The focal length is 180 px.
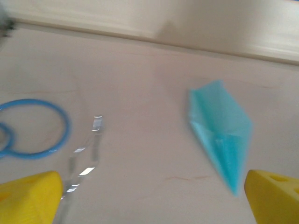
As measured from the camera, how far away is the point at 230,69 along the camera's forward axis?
0.42 m

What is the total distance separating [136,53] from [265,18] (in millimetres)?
279

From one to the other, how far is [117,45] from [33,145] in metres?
0.28

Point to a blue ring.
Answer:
(33, 128)

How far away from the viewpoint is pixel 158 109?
14.14 inches

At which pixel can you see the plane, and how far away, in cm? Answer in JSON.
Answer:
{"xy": [221, 133], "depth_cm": 33.0}

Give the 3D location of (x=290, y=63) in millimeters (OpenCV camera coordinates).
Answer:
(350, -120, 454)

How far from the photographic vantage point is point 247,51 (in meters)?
0.45

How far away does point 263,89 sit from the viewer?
0.40 metres

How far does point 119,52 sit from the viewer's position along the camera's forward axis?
42.7 cm

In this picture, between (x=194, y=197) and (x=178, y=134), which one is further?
(x=178, y=134)

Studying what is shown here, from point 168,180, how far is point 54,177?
234mm

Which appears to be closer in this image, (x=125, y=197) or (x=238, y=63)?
(x=125, y=197)

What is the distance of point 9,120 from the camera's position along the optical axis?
0.33m

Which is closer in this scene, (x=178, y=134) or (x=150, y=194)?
(x=150, y=194)

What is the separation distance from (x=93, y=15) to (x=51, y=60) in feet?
0.46

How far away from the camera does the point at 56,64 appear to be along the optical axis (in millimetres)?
397

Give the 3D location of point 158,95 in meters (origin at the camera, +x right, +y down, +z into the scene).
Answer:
(0.018, -0.033, 0.375)

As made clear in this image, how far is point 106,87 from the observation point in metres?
0.38
